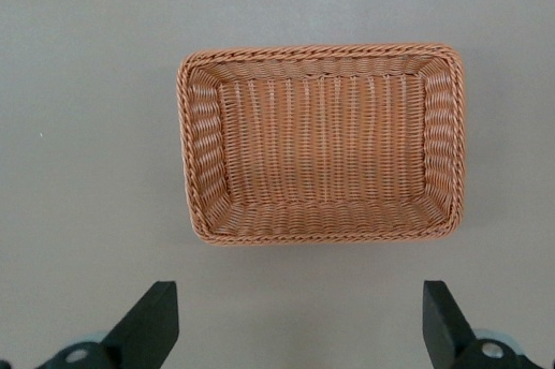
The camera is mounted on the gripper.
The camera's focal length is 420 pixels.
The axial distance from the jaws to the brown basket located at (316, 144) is 40.3 cm.
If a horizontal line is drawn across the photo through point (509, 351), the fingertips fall above it.
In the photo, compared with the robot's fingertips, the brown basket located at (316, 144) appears higher.
